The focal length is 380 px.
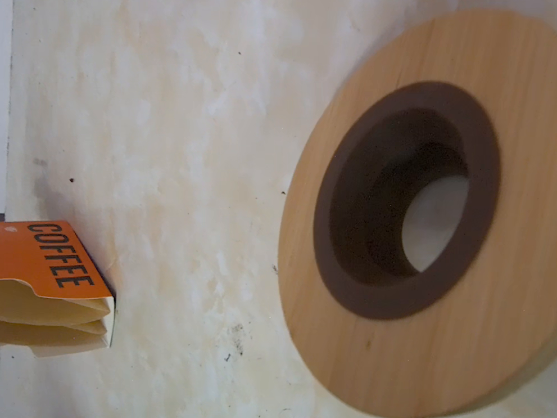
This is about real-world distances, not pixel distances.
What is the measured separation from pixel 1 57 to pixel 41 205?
0.178 m

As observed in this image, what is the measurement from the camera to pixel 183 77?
226mm

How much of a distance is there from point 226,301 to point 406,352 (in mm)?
142

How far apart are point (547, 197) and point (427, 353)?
0.041 meters

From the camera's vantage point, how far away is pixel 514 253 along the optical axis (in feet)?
0.221

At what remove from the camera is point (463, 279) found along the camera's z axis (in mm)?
76

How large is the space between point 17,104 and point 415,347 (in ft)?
1.628

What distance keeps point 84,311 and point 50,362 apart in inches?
7.71

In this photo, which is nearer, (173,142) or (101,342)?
(173,142)

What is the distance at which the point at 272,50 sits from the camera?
0.170 metres

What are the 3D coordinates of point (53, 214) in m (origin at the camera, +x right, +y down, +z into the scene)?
(-0.203, 0.006, 0.417)

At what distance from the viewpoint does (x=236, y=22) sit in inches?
7.40

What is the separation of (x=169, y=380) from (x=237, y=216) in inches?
5.36

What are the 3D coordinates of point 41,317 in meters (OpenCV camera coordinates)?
(-0.163, 0.074, 0.316)

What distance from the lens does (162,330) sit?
0.893ft

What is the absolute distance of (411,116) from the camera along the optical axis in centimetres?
9.7

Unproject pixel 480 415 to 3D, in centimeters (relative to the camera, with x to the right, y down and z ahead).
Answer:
(6.5, 6.3, 10.9)

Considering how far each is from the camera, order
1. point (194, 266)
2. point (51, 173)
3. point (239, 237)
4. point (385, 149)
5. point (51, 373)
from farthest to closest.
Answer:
point (51, 373) > point (51, 173) > point (194, 266) > point (239, 237) > point (385, 149)

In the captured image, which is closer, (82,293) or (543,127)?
(543,127)

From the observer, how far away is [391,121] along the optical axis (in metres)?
0.102

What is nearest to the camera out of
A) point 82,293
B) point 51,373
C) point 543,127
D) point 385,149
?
point 543,127

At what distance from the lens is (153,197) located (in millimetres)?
263

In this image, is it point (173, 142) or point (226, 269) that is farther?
point (173, 142)
